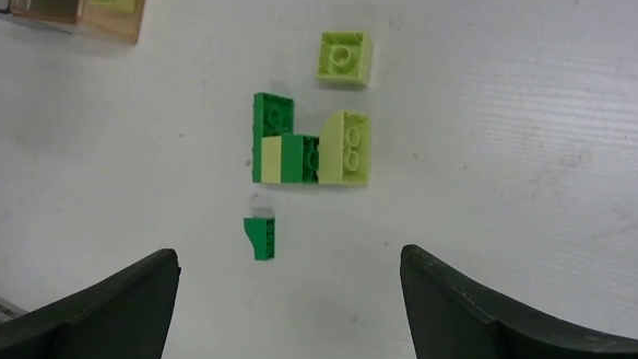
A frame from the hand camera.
Q: Sideways move to line up with the dark green lego seen at [299, 148], please. Give it in mm. Return JSON. Count right as positive.
A: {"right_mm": 3}
Q: How far away along the pointing direction is the dark green lego seen at [299, 148] from the gripper fingertips, in mm? Return JSON.
A: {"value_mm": 122}
